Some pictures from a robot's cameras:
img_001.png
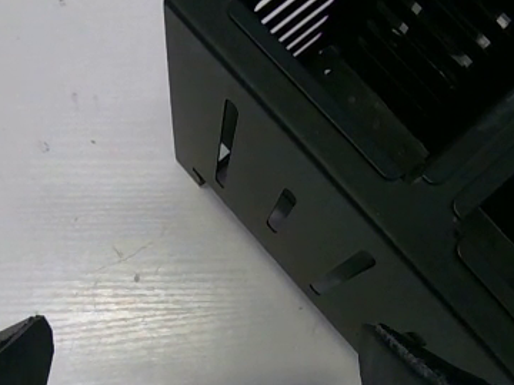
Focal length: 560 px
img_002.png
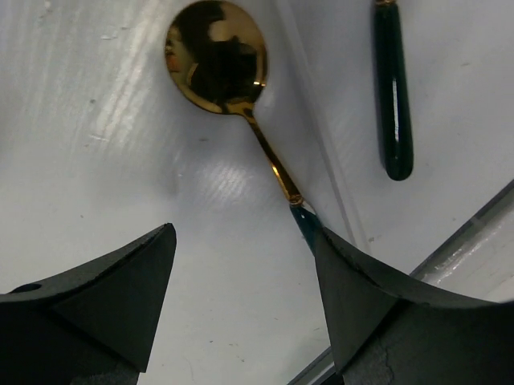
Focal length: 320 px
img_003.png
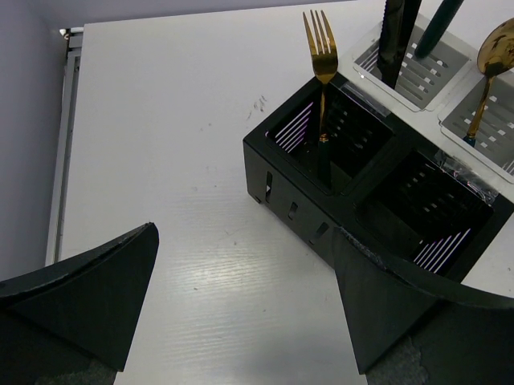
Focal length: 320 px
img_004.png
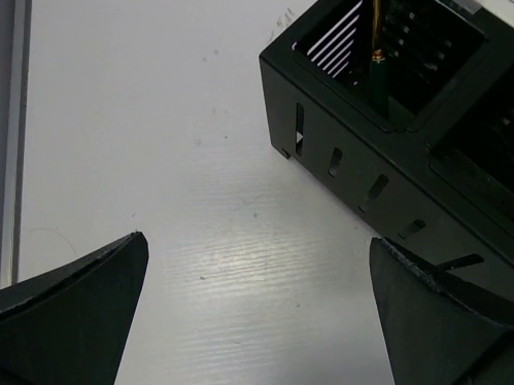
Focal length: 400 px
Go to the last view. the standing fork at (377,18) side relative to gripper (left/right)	right
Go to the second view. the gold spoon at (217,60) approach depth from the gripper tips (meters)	0.043
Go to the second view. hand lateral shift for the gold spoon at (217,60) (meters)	left by 0.011
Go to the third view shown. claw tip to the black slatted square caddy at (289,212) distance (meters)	0.158
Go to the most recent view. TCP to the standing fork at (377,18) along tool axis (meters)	0.164
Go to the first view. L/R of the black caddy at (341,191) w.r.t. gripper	right
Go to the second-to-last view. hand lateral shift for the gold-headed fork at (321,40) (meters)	right by 0.057
